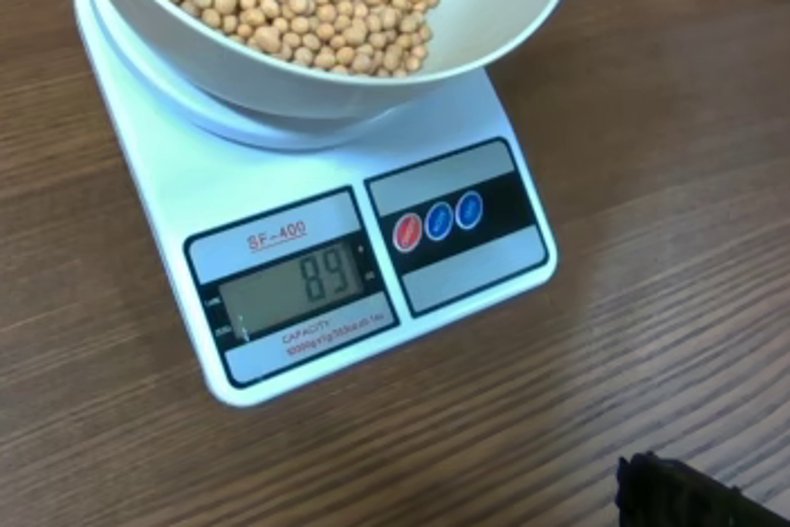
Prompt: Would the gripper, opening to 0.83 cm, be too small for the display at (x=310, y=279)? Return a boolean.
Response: True

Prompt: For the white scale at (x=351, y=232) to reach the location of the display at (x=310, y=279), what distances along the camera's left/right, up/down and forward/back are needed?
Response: Left: 1.5 cm, down: 1.7 cm, back: 0.7 cm.

